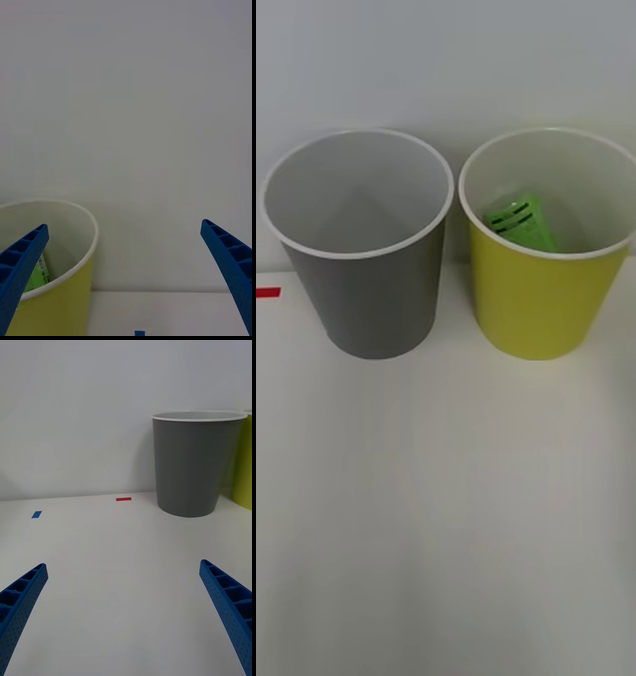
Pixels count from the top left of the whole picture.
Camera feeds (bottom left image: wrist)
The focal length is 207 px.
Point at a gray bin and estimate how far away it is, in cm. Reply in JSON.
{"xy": [193, 466], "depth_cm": 43.3}
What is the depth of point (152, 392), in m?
0.542
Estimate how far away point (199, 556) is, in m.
0.385
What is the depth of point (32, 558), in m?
0.399
